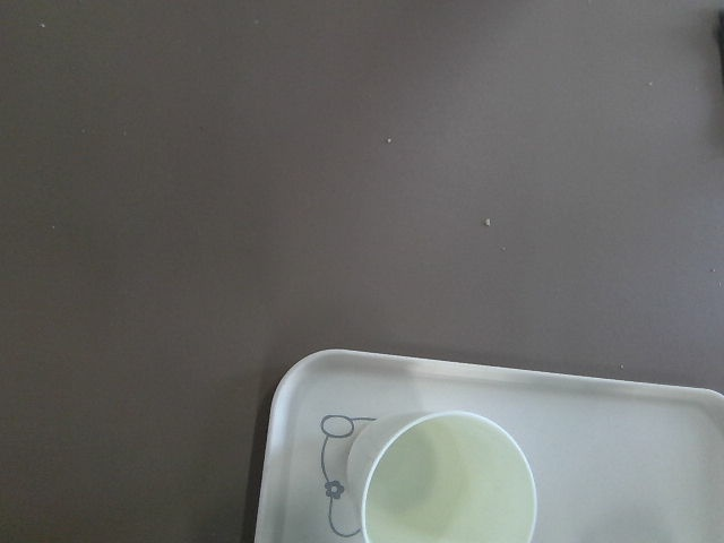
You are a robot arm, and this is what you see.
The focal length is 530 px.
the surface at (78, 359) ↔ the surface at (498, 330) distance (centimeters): 24
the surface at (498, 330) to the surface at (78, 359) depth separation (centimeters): 5
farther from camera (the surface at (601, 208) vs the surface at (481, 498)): surface at (601, 208)
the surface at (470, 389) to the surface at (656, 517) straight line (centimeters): 15
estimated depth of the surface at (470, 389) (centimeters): 31
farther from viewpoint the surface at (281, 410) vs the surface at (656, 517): surface at (656, 517)
